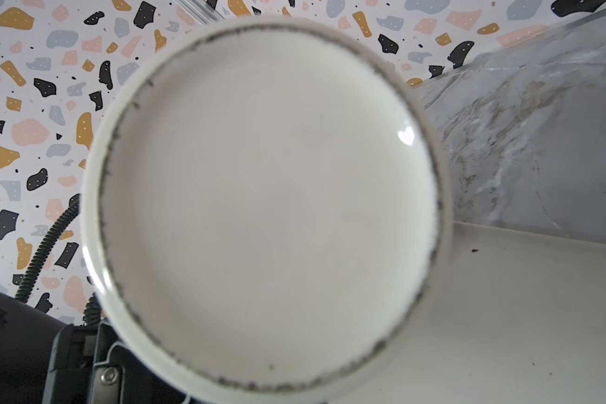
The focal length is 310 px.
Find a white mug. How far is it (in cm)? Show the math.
Pixel: (254, 127)
Endpoints: (109, 104), (412, 317)
Size in pixels = sqrt((412 - 109)^2 + (317 - 104)^2) = 370 px
Physical size: about 6.9 cm
Depth = focal length * physical size / size in pixels = 310 * 6.9 / 370 = 5.8 cm
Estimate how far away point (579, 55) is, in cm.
32.6
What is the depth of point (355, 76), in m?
0.060
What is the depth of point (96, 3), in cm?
66.4
